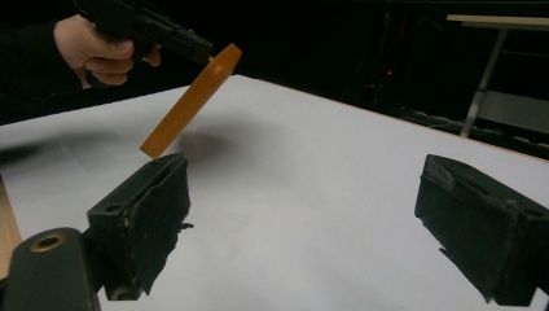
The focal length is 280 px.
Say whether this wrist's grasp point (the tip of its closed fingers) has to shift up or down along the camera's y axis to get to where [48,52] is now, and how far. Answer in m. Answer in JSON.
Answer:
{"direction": "up", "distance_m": 0.115}

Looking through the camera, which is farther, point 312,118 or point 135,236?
point 312,118

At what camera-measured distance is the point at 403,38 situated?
2158mm

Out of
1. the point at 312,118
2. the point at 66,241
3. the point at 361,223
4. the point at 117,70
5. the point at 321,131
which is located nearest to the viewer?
the point at 66,241

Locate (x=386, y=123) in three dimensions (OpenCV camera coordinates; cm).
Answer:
(18.8, -5.3, 47.0)

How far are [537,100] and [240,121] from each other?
1644 millimetres

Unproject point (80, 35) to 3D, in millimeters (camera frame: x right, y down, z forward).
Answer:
(-199, -123, 288)

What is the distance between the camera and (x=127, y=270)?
0.066 meters

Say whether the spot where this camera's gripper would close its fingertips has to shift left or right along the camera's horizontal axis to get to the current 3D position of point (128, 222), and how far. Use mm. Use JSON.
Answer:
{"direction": "left", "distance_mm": 42}

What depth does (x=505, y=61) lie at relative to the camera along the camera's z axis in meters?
1.507

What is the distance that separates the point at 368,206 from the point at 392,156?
12.3cm

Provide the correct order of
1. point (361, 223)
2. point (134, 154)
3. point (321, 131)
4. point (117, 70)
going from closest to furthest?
point (361, 223)
point (117, 70)
point (134, 154)
point (321, 131)

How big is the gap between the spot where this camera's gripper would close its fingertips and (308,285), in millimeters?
134

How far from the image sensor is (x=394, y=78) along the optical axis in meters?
2.221

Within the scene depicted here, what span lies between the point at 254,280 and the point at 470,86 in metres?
2.054

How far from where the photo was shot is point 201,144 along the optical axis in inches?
15.91

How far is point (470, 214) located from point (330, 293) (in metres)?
0.157

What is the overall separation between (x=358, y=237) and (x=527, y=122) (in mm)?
1731

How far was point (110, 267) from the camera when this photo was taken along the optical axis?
0.066 metres

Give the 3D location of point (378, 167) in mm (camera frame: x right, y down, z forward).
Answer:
(131, 16, 352)

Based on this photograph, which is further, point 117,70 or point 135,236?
point 117,70

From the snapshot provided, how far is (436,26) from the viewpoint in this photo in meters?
1.625

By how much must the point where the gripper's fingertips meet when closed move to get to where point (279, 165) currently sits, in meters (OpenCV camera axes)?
(-0.002, 0.006, 0.244)

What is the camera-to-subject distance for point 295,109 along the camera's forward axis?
1.737 feet

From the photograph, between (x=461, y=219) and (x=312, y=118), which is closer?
(x=461, y=219)

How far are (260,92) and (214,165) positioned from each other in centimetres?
30.5

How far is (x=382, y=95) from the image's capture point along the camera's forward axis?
83.77 inches
